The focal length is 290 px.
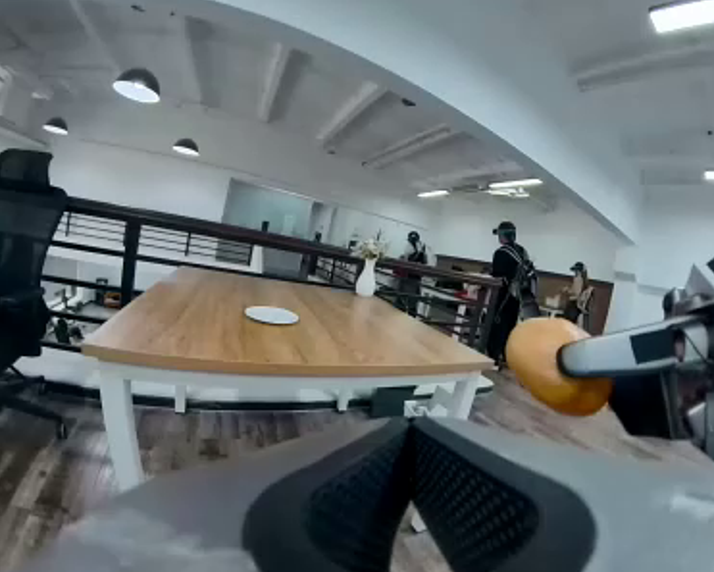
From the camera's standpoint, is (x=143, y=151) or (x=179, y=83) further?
(x=143, y=151)

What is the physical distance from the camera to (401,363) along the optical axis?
0.691 meters

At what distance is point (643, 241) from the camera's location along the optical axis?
335.0cm

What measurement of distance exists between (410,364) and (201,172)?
22.305 ft

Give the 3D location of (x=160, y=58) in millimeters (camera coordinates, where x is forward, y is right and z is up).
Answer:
(3741, -3510, 3776)

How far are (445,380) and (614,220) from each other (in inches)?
157.14

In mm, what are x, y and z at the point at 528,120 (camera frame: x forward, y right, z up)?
(2079, 1505, 1486)

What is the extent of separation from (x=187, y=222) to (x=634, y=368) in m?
1.645

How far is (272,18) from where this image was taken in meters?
1.219

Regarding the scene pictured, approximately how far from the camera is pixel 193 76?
4265 millimetres

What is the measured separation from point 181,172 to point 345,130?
3658mm

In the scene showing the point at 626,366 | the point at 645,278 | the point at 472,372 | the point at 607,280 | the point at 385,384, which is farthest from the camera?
the point at 607,280

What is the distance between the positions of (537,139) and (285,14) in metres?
2.266

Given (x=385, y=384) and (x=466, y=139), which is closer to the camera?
(x=385, y=384)

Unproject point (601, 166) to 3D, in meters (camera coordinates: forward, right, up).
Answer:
(2.715, 3.050, 1.492)

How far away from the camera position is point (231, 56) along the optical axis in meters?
3.814

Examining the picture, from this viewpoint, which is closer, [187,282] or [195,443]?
[187,282]

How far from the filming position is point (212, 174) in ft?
19.482

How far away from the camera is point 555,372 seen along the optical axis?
17.7cm

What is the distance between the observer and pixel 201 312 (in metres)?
0.737

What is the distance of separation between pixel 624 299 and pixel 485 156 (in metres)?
3.595

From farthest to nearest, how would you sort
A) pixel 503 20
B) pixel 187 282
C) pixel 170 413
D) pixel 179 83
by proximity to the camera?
pixel 179 83 > pixel 503 20 > pixel 170 413 > pixel 187 282

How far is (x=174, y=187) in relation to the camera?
5660 mm
